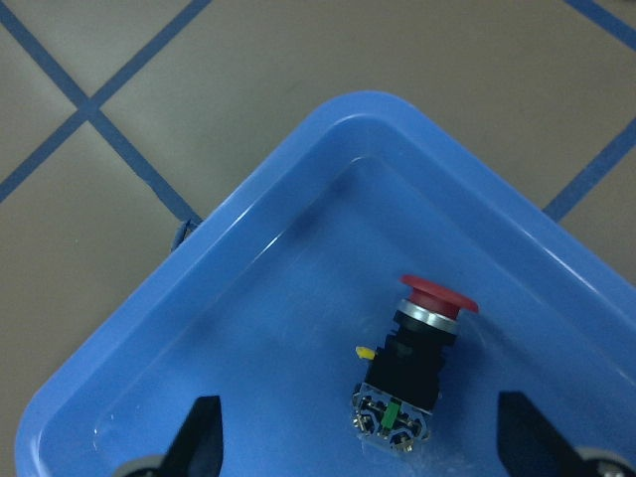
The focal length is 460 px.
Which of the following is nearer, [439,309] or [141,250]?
[439,309]

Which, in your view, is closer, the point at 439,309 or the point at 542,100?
the point at 439,309

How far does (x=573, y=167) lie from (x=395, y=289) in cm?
10.9

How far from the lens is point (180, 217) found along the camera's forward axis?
0.824ft

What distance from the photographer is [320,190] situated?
0.234 metres

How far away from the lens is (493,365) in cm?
20.9

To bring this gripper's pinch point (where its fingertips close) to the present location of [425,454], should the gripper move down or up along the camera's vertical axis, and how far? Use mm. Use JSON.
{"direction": "down", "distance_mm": 39}

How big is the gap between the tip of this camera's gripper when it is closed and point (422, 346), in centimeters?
4.4

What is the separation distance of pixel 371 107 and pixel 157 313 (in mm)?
138

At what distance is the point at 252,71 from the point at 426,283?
0.513 ft

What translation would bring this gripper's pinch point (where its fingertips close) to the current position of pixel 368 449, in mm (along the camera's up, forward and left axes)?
(-39, 52, -9)

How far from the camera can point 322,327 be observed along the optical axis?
22.4 cm

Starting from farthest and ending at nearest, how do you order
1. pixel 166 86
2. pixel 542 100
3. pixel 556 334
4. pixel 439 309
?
pixel 166 86
pixel 542 100
pixel 556 334
pixel 439 309

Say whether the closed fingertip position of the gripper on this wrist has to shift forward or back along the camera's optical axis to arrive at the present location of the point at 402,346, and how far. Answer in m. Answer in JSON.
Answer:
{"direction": "forward", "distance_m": 0.032}

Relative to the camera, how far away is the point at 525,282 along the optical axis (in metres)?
0.213

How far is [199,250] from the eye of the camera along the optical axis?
0.214 m

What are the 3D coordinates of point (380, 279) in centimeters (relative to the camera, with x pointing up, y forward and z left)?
(-1.9, 22.4, -2.9)

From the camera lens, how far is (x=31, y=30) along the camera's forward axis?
28.6 cm

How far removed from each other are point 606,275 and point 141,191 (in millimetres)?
231

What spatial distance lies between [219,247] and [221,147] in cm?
6.7

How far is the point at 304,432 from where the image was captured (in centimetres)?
21.8

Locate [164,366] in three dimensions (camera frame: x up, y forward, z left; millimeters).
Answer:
(-63, 231, 78)

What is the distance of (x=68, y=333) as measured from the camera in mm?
248

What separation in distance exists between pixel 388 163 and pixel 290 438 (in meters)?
0.142

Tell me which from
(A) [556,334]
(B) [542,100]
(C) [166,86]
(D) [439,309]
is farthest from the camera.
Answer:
(C) [166,86]

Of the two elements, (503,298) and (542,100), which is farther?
(542,100)

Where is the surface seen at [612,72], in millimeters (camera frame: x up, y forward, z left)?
(87, 236, -150)
